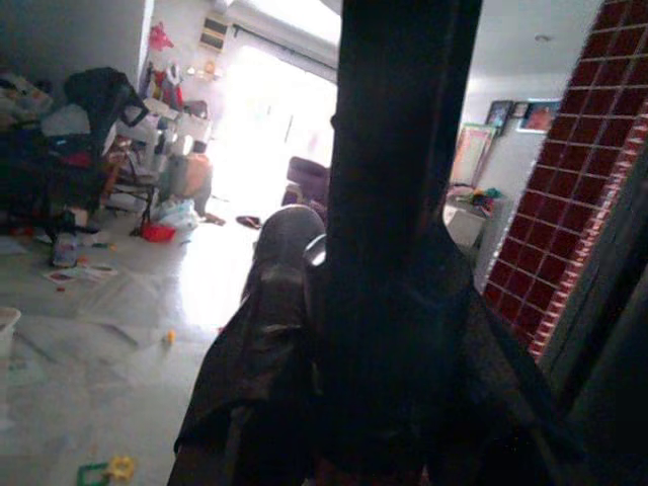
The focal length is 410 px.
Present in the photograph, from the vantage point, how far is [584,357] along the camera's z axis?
30.22 inches

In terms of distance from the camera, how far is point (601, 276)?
2.367 feet

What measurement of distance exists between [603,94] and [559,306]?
380 mm

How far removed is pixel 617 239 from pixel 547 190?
0.146 m

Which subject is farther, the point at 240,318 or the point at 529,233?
the point at 529,233

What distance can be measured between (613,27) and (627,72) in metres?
0.098

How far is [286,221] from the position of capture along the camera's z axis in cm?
10.2

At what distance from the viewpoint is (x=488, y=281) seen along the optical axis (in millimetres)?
871

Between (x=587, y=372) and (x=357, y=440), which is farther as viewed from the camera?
(x=587, y=372)

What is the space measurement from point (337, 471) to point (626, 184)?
0.795 m

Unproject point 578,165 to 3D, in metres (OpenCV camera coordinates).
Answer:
(0.454, -0.132, 0.744)

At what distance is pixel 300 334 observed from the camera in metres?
0.064

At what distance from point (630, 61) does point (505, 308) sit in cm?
47.9

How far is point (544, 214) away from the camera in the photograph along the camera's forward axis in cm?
78.5

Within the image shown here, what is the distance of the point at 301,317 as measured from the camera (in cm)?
6.6

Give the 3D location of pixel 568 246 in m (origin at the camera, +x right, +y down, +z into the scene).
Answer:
(0.429, 0.014, 0.732)

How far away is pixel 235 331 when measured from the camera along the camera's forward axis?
0.067 m

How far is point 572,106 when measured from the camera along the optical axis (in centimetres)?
77.6

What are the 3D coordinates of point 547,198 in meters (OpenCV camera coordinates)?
(0.421, -0.076, 0.787)

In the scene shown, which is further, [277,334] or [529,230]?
[529,230]

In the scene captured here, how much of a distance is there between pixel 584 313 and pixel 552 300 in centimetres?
6.2
